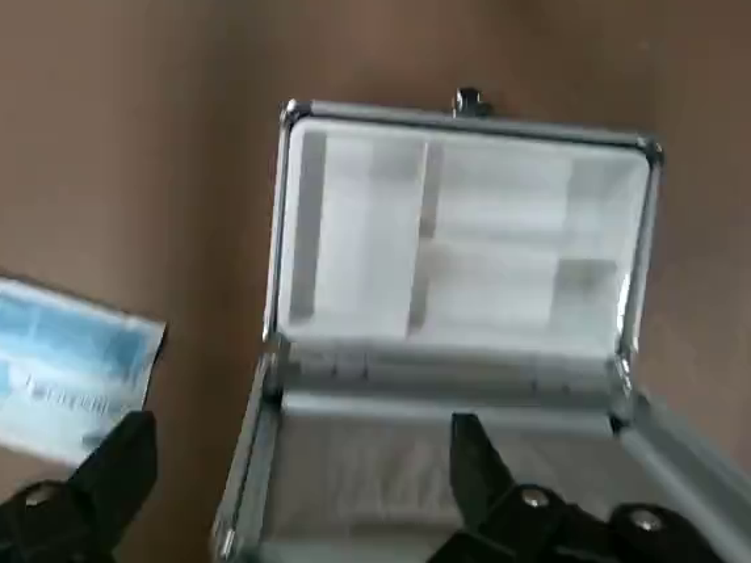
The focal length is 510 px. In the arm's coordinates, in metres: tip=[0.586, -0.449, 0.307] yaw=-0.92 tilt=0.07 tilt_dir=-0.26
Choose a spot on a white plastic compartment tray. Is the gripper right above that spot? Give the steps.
White plastic compartment tray: at (454, 240)
Going straight down, the gripper lands at: (310, 307)
Error right in the image ≈ 0.098 m
Error up in the image ≈ 0.043 m
Image right, in the arm's axes = (cos(yaw), sin(yaw)) = (cos(-0.92), sin(-0.92)) = (0.606, -0.796)
Image up, in the arm's axes = (-sin(yaw), cos(yaw)) = (0.796, 0.606)
Move = error right × image right + error up × image up = 0.098 × (0.606, -0.796) + 0.043 × (0.796, 0.606) = (0.094, -0.052) m
Goal = tip + move = (0.586, -0.449) + (0.094, -0.052) = (0.680, -0.501) m
Distance to move = √(0.094² + (-0.052)²) = 0.107 m
Lined up (within 0.02 m)? 0.107 ≥ 0.02, so no
